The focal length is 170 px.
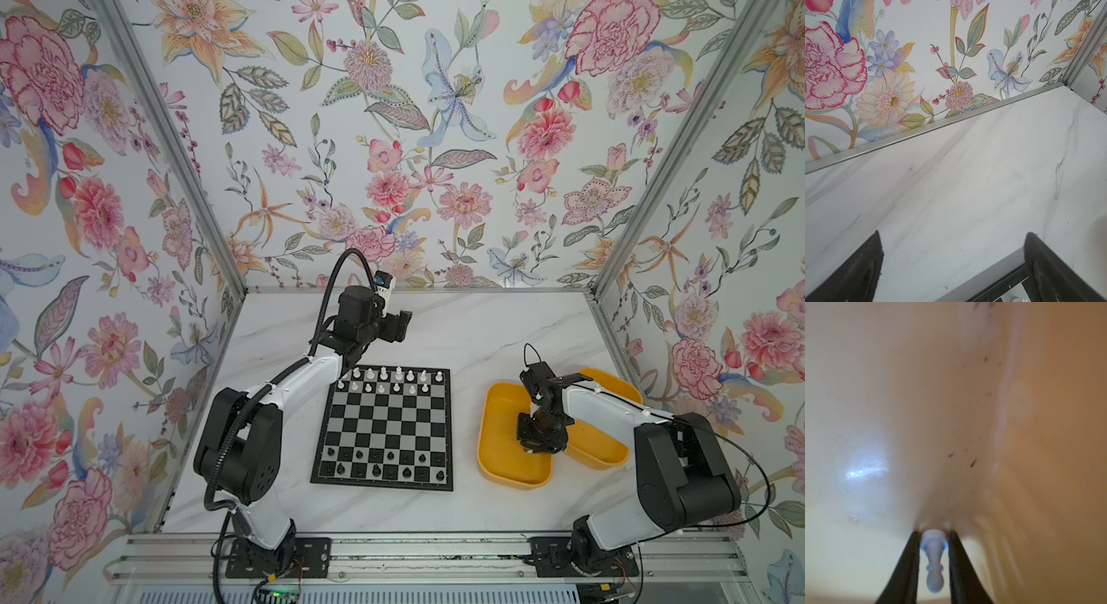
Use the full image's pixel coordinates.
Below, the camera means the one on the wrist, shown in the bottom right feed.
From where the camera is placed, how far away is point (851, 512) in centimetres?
8.6

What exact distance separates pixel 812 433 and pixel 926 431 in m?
0.048

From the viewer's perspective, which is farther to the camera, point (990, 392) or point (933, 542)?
point (933, 542)

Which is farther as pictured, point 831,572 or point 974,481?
point 831,572

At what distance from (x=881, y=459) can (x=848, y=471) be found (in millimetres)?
17

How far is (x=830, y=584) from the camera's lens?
119 millimetres

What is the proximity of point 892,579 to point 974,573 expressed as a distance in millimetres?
31

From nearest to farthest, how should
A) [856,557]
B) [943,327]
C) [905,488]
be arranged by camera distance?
[943,327] < [905,488] < [856,557]

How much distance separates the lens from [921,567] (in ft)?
0.372

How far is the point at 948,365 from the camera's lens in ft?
0.189

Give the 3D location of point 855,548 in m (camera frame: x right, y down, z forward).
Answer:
(-0.064, 0.056, 0.101)

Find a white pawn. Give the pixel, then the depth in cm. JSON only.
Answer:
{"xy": [933, 560], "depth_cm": 8.8}

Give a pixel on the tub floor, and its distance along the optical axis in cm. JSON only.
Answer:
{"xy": [827, 406], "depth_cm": 5.8}

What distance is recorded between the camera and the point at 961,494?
0.087 metres

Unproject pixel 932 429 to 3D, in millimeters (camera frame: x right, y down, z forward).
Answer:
(-10, -9, 69)

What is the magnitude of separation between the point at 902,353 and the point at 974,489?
63mm

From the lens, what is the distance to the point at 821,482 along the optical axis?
2.96 inches

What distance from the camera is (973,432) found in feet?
0.233

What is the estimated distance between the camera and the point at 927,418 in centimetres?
6.6
